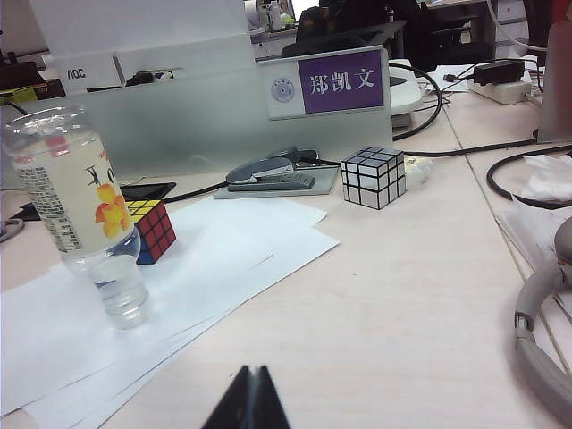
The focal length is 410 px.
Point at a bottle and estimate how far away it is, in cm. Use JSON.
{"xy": [58, 155], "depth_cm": 29.6}
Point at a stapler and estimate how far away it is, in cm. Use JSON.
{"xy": [271, 173], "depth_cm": 59.7}
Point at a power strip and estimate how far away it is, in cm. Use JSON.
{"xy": [511, 93], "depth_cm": 76.9}
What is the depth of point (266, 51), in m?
3.54
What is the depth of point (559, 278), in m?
0.32
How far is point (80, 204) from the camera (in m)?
0.31
